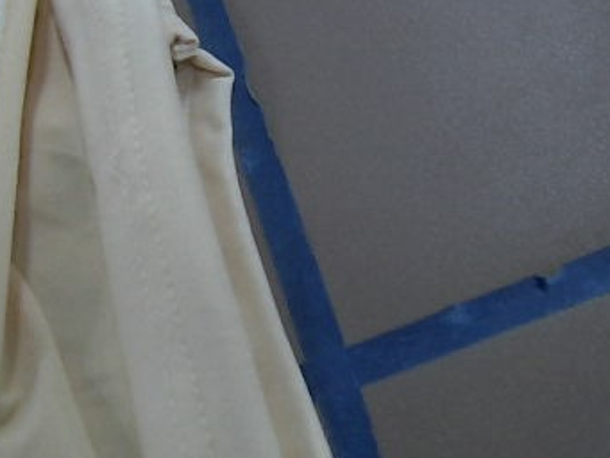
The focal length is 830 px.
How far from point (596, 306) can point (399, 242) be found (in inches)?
1.88

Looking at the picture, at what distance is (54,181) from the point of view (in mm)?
216

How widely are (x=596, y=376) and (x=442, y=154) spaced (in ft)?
0.21

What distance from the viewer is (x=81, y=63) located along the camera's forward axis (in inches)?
8.53

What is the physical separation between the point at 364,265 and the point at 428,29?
7.0 cm

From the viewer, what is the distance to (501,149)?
0.20m

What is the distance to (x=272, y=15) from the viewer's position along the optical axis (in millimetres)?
235

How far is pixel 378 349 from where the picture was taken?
0.19m

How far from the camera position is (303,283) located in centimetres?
19.9

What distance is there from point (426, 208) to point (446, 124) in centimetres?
2.4

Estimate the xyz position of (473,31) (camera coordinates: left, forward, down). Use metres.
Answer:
(-0.045, 0.217, -0.053)

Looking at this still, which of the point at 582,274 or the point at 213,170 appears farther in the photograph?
the point at 213,170

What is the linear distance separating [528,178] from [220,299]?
78mm

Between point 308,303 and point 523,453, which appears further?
point 308,303

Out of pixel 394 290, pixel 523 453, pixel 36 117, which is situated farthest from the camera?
pixel 36 117

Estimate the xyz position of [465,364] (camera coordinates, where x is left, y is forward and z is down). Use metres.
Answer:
(-0.036, 0.181, 0.030)

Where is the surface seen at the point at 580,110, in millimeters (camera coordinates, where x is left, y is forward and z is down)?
(-68, 200, -29)

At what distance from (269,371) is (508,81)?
0.310 feet

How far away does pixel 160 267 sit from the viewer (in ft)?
0.63

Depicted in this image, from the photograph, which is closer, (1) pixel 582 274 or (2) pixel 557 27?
(1) pixel 582 274

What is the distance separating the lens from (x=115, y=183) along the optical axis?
20.2cm

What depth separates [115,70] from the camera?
0.21 metres

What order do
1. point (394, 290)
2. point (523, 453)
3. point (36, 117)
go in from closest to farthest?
point (523, 453)
point (394, 290)
point (36, 117)
